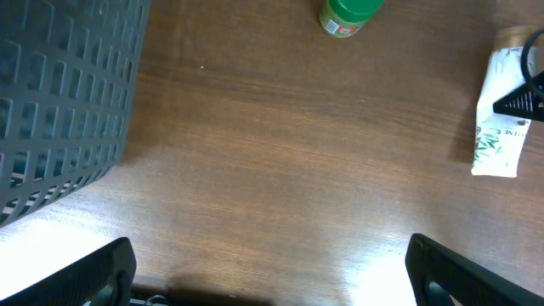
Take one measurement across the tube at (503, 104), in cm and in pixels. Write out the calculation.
True size ~ 21.7 cm
Edge pixels: (498, 176), (510, 28)
Size in pixels = sqrt((510 - 498)**2 + (176 - 28)**2) = 148 px
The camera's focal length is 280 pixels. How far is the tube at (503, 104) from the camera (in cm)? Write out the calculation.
Depth = focal length * true size / size in pixels = 280 * 21.7 / 148 = 41.1 cm
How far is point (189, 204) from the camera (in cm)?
42.2
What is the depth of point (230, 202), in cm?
42.4
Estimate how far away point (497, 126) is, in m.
0.405
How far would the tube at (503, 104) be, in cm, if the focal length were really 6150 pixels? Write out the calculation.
Depth = focal length * true size / size in pixels = 6150 * 21.7 / 148 = 901.7 cm
